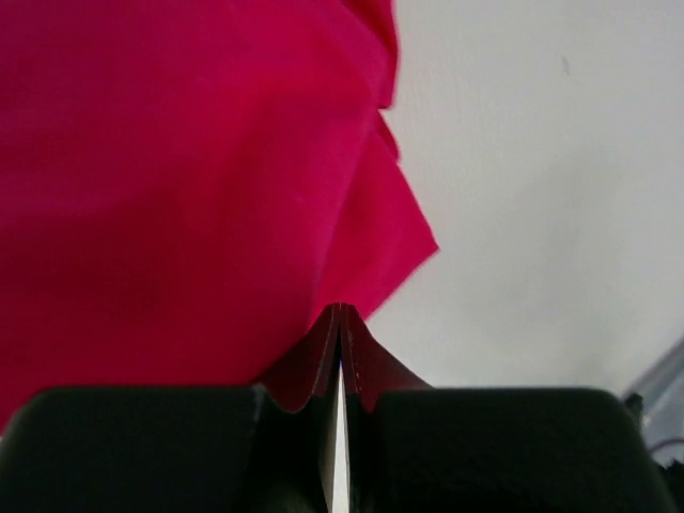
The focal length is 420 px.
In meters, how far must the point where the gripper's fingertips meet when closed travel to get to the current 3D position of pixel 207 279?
0.071

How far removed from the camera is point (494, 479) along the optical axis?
2.9 cm

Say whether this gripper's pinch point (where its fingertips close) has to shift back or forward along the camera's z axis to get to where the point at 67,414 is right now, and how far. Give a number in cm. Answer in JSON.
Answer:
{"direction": "back", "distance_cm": 11.6}

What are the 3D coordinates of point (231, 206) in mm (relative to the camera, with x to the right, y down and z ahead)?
(-45, -27, 191)

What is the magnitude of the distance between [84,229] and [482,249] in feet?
0.801

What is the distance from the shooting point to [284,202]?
0.649ft

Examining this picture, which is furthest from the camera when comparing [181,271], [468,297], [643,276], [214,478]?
[643,276]

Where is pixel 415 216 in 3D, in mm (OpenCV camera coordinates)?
(52, -31, 261)

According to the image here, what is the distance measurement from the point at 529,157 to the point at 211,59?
0.768 ft

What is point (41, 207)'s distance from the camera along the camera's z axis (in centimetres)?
16.5

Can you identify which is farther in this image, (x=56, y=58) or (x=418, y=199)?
(x=418, y=199)

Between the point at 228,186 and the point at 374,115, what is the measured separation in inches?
3.54

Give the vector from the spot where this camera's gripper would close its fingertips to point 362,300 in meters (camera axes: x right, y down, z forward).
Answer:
(0.020, 0.003, 0.104)

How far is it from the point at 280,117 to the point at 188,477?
18.5 centimetres

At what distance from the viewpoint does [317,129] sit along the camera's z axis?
203 millimetres

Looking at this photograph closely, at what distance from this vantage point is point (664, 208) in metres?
0.431

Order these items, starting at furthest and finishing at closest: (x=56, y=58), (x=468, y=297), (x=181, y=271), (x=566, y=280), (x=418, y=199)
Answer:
(x=566, y=280), (x=468, y=297), (x=418, y=199), (x=181, y=271), (x=56, y=58)

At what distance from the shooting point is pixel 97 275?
0.179m

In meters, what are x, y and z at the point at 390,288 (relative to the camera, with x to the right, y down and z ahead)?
(0.037, 0.013, 0.265)

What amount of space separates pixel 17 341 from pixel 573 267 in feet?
1.296

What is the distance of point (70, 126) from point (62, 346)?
0.090 m

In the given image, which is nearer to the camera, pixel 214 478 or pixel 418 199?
pixel 214 478

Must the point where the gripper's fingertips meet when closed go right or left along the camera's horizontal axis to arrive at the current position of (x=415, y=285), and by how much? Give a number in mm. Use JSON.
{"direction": "right", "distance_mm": 56}

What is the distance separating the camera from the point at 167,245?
185 millimetres

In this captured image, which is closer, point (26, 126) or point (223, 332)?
point (26, 126)

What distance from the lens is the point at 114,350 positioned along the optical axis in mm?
186

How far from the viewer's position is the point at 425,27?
9.30 inches
